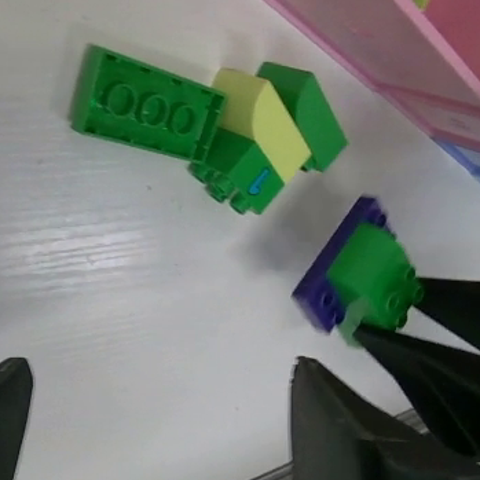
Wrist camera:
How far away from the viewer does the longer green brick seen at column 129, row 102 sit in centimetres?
21.3
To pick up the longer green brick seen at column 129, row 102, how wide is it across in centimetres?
3.1
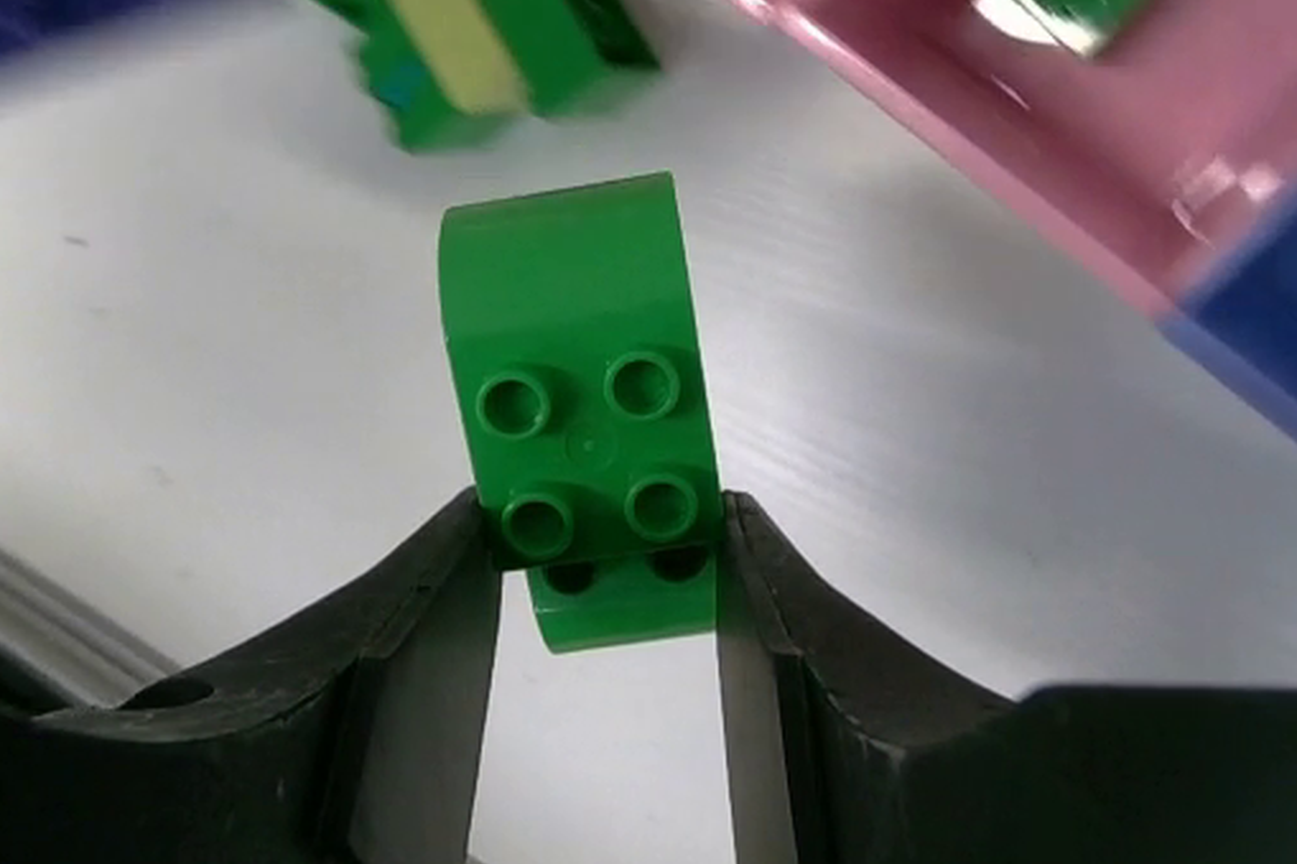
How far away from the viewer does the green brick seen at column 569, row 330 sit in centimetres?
12.5
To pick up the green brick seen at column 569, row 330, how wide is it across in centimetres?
3.1
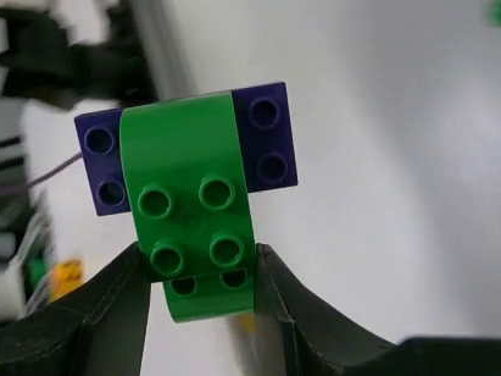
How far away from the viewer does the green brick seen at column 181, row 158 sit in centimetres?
12.5
